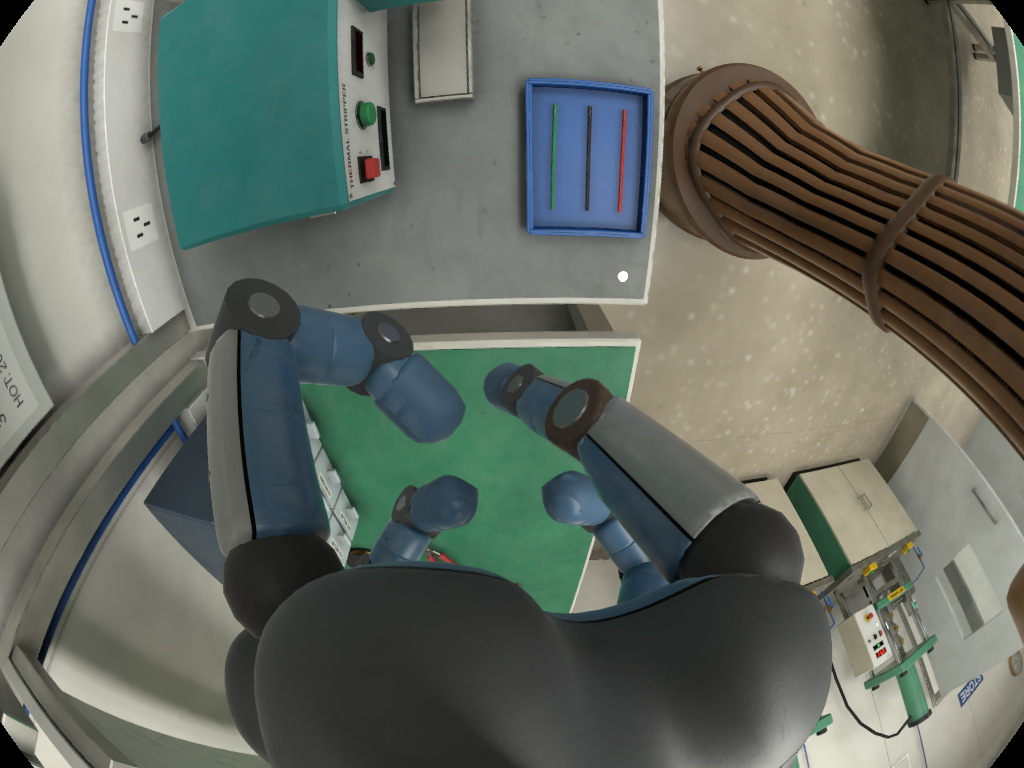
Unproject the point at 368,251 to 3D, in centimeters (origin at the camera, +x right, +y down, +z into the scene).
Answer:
(-17.3, -15.9, 40.2)

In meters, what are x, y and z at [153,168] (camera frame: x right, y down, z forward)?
(-0.529, -0.318, 0.290)

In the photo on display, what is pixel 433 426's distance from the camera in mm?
107

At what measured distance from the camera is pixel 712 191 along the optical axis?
0.750 metres

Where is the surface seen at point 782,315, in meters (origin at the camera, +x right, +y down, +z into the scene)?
(1.182, -0.299, 1.296)

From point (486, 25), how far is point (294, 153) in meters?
0.247

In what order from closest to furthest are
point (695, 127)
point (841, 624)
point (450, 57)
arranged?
point (450, 57)
point (695, 127)
point (841, 624)

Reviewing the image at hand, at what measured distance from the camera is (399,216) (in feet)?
1.248

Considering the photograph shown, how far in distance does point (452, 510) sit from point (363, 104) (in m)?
0.308

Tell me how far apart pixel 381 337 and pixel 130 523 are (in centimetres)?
63.3

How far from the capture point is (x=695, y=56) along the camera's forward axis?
0.758m

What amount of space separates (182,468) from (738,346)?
179.0 cm

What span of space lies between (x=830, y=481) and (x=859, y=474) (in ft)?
1.159

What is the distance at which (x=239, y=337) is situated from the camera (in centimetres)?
6.4

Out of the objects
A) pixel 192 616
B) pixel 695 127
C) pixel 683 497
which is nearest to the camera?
pixel 683 497

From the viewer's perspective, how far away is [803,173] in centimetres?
54.2

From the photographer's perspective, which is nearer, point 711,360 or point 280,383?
point 280,383

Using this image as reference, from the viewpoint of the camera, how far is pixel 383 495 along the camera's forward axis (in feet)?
2.167

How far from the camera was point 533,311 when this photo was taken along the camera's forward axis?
67.9 cm

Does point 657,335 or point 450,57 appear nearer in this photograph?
point 450,57

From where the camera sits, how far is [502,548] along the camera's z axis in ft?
2.521

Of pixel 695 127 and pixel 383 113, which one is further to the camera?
pixel 695 127

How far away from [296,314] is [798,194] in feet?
2.966
